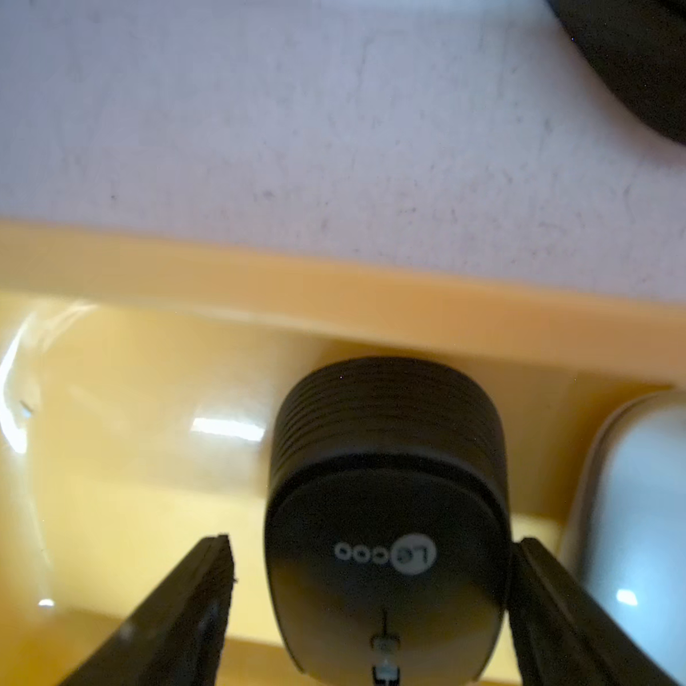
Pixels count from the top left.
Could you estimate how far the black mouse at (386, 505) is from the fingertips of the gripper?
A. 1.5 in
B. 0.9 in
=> B
